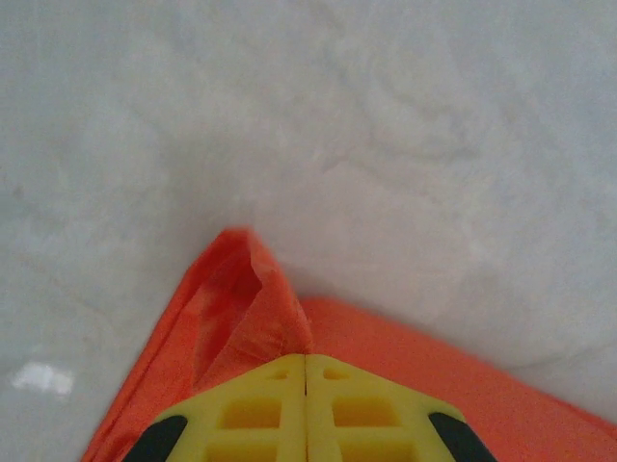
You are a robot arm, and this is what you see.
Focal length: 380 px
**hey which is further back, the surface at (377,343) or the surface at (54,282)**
The farther one is the surface at (377,343).

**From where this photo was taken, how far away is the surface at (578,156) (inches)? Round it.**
The camera is 9 in from the surface at (578,156).

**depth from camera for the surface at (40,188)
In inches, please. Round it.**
It's 6 in away.

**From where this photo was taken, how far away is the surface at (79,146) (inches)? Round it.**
I'd say 6 in.

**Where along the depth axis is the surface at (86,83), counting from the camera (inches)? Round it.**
6 in from the camera.

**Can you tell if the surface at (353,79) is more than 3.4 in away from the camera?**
Yes

